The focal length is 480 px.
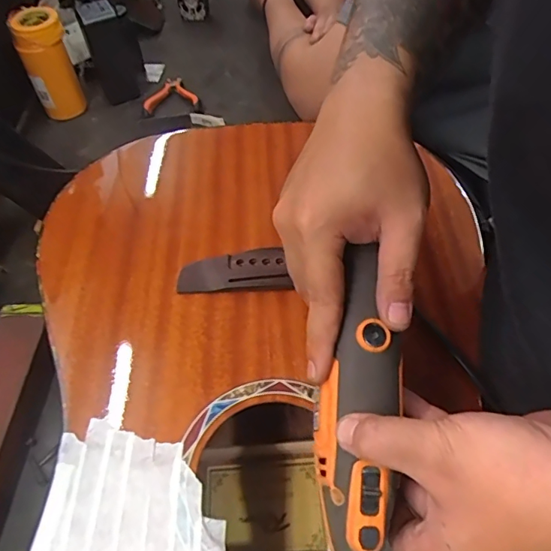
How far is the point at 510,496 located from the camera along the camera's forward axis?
19.5cm

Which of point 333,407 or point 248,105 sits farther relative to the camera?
point 248,105

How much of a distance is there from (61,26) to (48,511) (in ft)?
2.151

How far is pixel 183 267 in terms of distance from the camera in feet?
1.313

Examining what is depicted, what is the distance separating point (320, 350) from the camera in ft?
0.854

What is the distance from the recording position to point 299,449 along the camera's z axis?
412 millimetres

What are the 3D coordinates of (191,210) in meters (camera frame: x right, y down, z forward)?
(-0.078, -0.060, 0.446)

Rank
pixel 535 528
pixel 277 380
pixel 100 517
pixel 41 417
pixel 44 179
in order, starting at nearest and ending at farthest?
pixel 535 528
pixel 100 517
pixel 277 380
pixel 41 417
pixel 44 179

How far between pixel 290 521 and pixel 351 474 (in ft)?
0.586

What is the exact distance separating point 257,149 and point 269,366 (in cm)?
23.3

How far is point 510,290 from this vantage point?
0.912ft

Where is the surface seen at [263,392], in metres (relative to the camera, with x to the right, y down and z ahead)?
(-0.008, 0.082, 0.337)

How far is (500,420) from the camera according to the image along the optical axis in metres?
0.207

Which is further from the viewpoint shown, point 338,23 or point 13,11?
point 13,11

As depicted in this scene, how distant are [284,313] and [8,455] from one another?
0.276 m

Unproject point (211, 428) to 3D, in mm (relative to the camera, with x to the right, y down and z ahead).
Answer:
(-43, 103, 324)

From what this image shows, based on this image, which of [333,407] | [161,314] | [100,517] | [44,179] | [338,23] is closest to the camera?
[333,407]

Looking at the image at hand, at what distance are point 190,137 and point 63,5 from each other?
1.872ft

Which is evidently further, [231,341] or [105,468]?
[231,341]

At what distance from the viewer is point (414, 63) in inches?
11.27

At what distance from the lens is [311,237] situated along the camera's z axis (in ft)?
0.837

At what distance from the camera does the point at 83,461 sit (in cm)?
31.6

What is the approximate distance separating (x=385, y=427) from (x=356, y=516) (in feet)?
0.177
